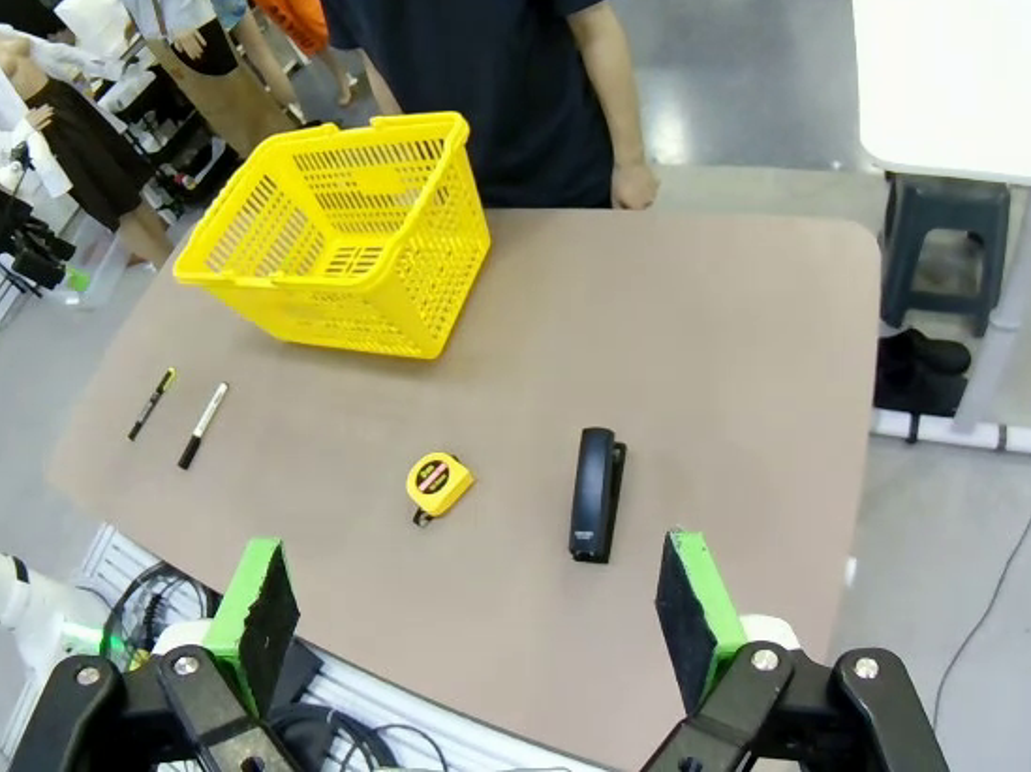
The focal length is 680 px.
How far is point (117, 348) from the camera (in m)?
1.125
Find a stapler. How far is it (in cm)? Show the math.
Position in the image: (596, 493)
Edges: (586, 562), (605, 428)
Size in pixels = √((605 − 586)² + (562 − 428)²) = 135 px
Real size ≈ 12.0 cm
Distance from the camera = focal length × real size ÷ size in pixels = 680 × 12.0 ÷ 135 = 60.4 cm
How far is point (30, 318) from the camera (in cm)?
343.4
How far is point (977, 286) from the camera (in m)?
1.379
